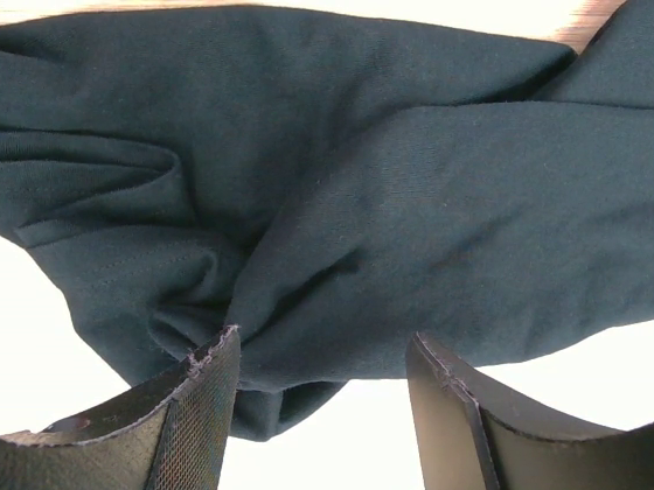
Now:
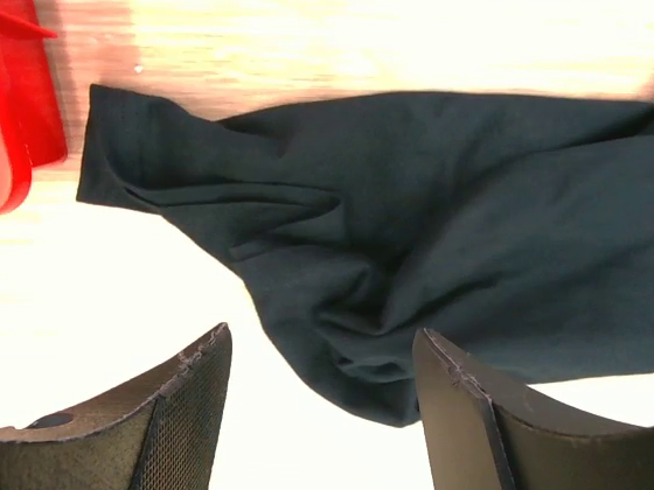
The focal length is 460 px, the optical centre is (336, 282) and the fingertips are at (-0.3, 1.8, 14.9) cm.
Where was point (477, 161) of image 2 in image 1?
[357, 109]
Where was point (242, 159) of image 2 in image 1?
[17, 94]
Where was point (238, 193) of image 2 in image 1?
[20, 146]
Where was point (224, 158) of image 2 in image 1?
out of view
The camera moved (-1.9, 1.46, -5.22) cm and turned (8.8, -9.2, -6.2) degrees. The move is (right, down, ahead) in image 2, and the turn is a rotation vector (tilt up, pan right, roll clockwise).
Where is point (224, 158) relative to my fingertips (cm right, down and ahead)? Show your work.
Same point in image 1: out of view, so can't triangulate
Depth ≈ 23.5 cm
Right of the camera = (x − centre x) × depth ÷ focal length = (224 − 336) × 23.5 ÷ 460 = -5.7 cm
Down from the camera = (y − centre y) × depth ÷ focal length = (158 − 282) × 23.5 ÷ 460 = -6.3 cm
Offset = (right, down, depth) − fingertips = (-5.7, -6.3, 23.5) − (-0.3, 1.8, 14.9) = (-5.4, -8.1, 8.6) cm
Between the fingers? no
